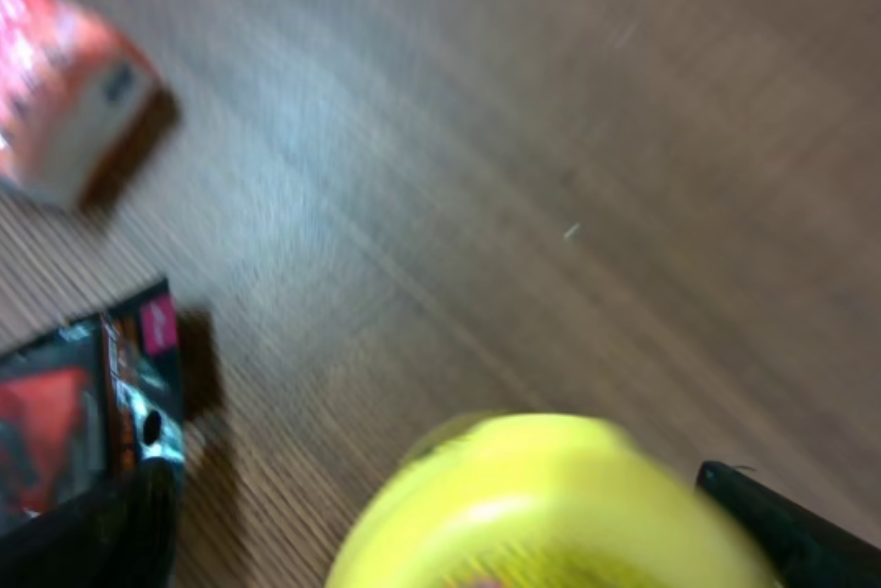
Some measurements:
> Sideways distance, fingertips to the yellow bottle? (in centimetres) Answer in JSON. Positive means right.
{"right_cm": 1.1}
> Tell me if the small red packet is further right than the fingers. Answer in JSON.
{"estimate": false}
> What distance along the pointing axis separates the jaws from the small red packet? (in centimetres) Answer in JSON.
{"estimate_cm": 7.9}
